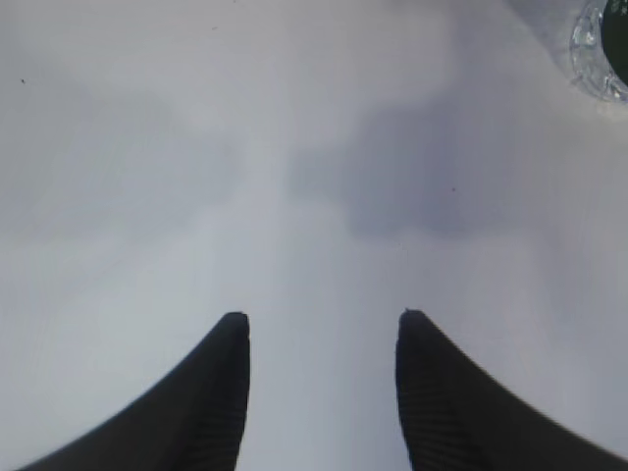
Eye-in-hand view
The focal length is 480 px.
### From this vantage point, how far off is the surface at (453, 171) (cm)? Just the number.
24.0

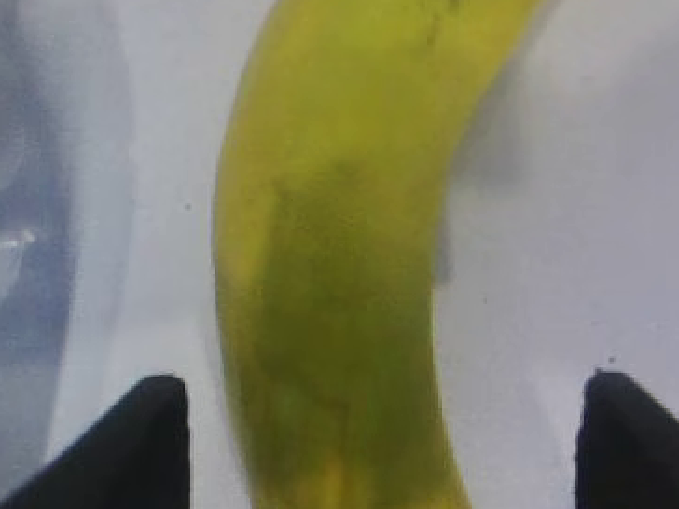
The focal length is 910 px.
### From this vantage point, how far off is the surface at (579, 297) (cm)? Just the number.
16.5

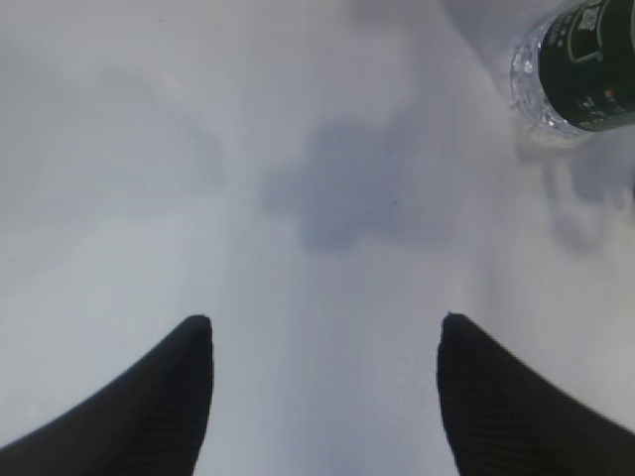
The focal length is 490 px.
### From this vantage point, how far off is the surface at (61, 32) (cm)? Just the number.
21.4

